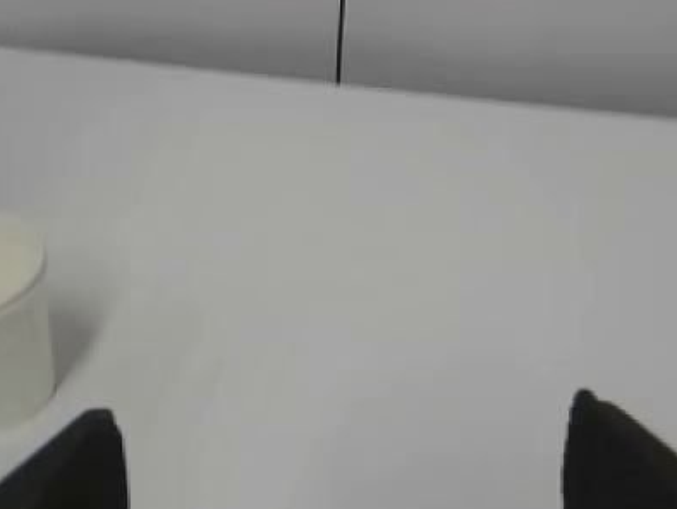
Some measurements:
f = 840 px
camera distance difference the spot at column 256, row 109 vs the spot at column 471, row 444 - 24.5 centimetres.
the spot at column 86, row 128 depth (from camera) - 64.2 centimetres.
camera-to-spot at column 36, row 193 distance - 57.6 centimetres.
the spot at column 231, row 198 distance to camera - 58.3 centimetres.
